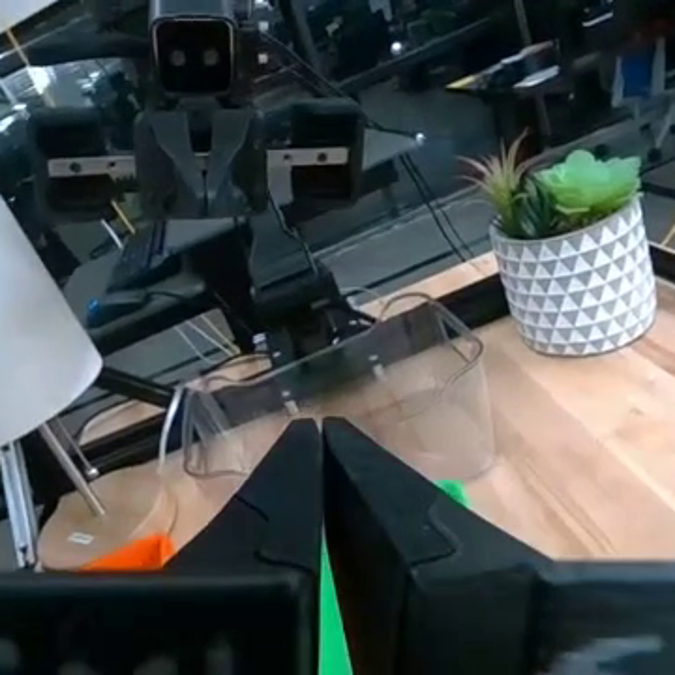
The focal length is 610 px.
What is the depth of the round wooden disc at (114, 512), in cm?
62.8
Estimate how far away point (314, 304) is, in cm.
68.9
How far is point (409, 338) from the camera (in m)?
0.676
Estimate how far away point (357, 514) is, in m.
0.077
